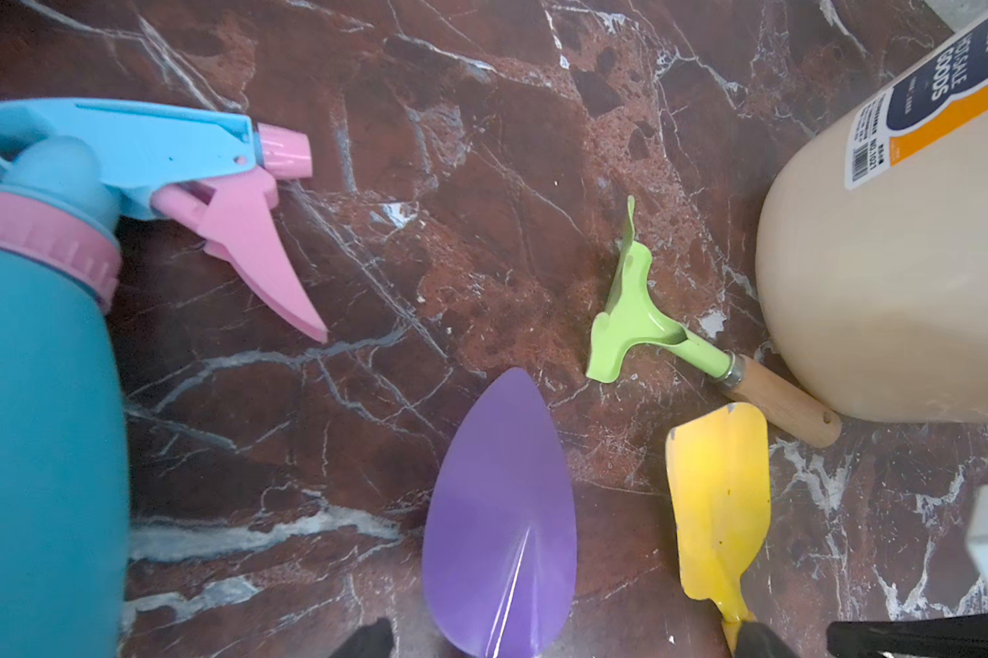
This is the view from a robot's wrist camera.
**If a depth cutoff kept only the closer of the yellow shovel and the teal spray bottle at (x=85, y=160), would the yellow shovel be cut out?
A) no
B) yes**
B

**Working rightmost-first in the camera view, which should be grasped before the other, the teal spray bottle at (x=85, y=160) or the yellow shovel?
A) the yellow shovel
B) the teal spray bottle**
A

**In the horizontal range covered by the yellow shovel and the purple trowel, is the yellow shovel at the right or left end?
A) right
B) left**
A

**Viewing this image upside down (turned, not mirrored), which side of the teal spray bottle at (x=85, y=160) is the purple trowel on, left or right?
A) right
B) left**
B

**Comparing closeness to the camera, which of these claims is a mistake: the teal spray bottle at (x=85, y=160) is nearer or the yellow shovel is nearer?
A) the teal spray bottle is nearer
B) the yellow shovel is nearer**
B

